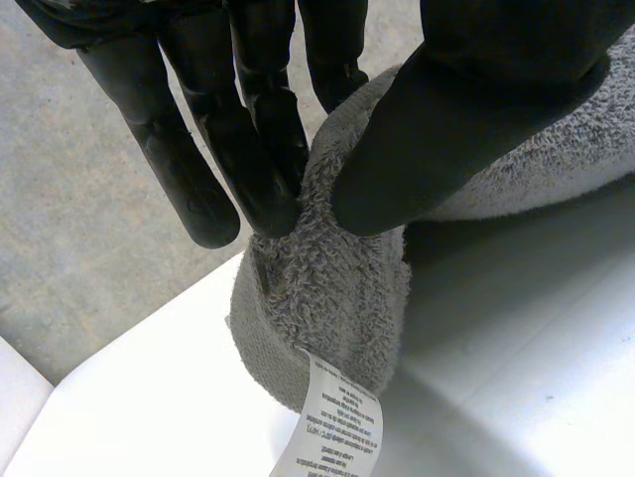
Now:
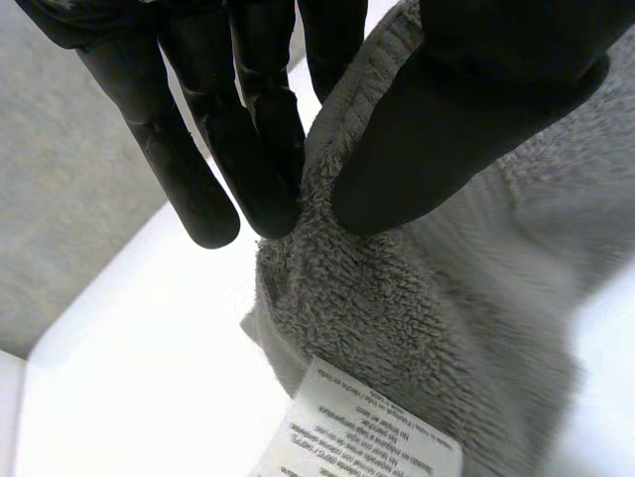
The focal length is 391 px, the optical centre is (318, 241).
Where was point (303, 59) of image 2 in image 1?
hidden
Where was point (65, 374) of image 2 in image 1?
[78, 409]
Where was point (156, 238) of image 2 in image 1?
[210, 289]
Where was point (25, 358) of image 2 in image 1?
[54, 385]
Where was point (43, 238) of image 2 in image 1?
[109, 267]
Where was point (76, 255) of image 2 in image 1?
[134, 291]
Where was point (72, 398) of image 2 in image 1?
[72, 439]
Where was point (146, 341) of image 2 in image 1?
[163, 391]
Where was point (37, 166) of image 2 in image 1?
[125, 200]
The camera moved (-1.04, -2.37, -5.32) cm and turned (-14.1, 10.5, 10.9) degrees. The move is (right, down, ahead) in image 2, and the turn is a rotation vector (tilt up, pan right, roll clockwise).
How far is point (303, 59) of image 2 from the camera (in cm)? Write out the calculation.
Same point in image 1: hidden, so can't triangulate
Depth ≈ 72.9 cm
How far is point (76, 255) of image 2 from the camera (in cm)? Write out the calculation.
Same point in image 1: (134, 291)
Lens distortion: small
Corrected for the turn = (134, 291) rotated by (14.1, -10.5, -10.9) degrees = (46, 239)
Shift in x = 46 - 76 = -30 px
Pixels from centre = 46 - 318 = -272 px
Depth = (focal length · move right - pixels from centre · move ahead) / shift = (391 · (-1.04) - (-272) · (-5.32)) / (-30) = (-406.64 - 1447.04) / (-30) = -1853.68 / (-30) = 61.8 cm
